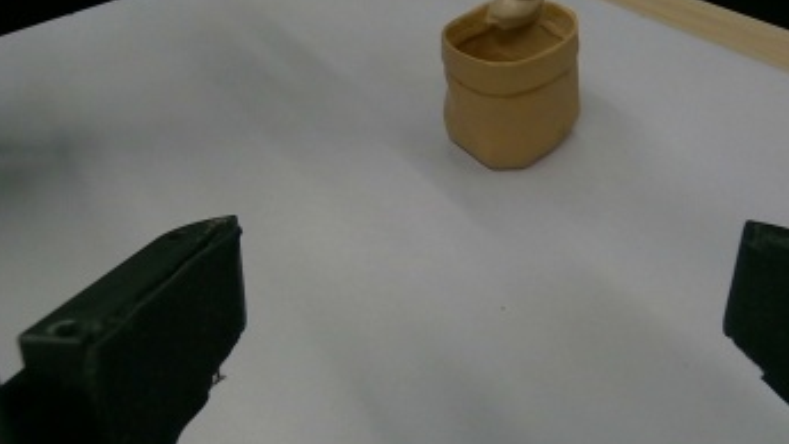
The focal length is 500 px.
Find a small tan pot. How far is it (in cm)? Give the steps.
Location: (511, 92)
Endpoints: (444, 61), (577, 61)
Size in pixels = 577 - 444 = 133 px
True size ≈ 7.3 cm
Distance = focal length · true size / size in pixels = 500 · 7.3 / 133 = 27.4 cm
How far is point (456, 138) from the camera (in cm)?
31.6
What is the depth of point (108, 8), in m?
0.51
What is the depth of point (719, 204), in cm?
27.5
